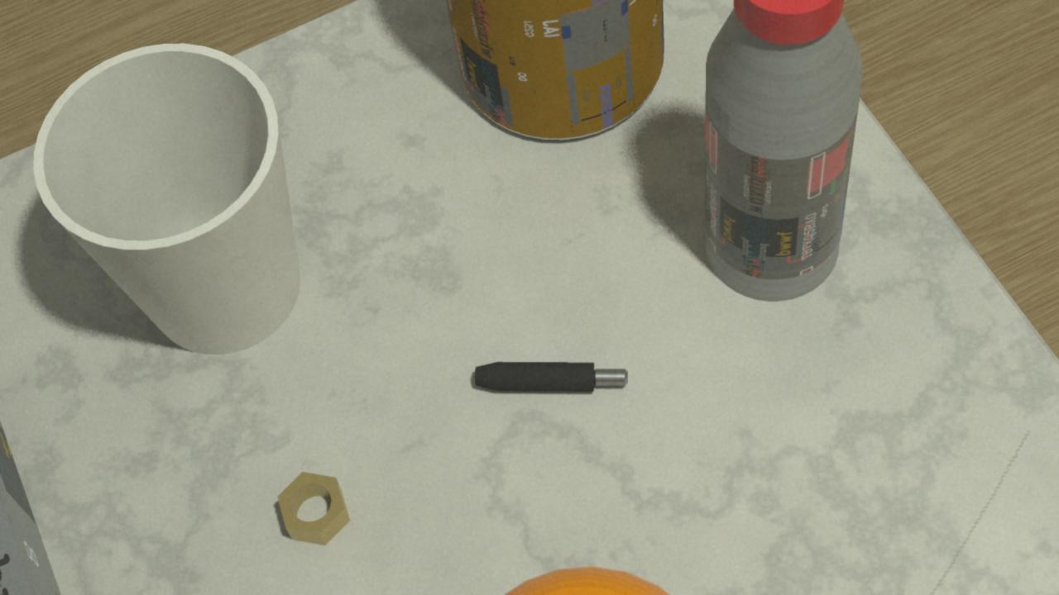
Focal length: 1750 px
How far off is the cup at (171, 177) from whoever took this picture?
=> Maybe 58.6 cm.
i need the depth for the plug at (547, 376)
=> Estimated at 56.5 cm.
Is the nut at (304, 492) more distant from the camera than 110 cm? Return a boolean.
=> false
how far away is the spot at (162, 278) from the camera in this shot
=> Close to 52.8 cm.
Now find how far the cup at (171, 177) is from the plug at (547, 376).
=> About 14.3 cm.
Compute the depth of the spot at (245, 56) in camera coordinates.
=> The depth is 65.1 cm.
